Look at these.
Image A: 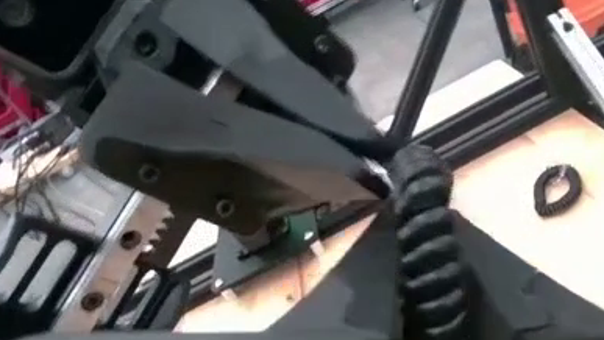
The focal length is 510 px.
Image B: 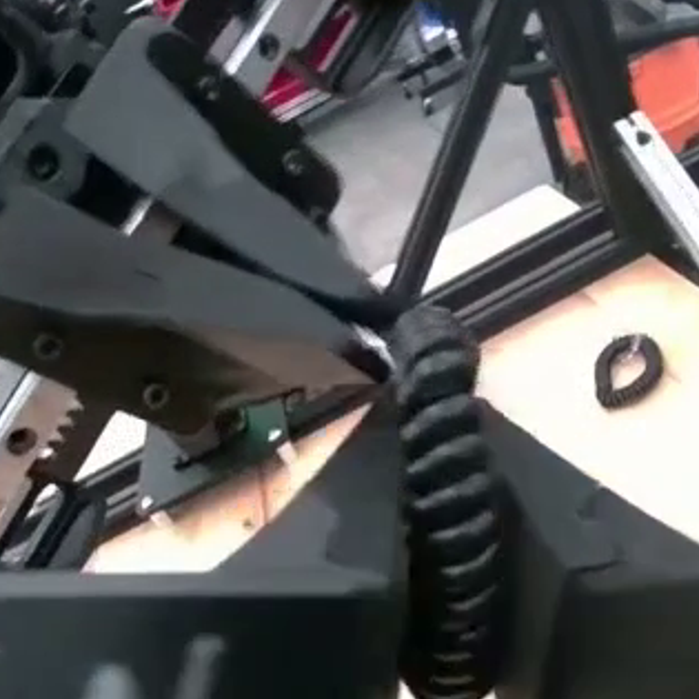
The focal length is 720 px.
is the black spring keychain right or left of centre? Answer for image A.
right
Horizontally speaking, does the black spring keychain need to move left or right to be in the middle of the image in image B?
left
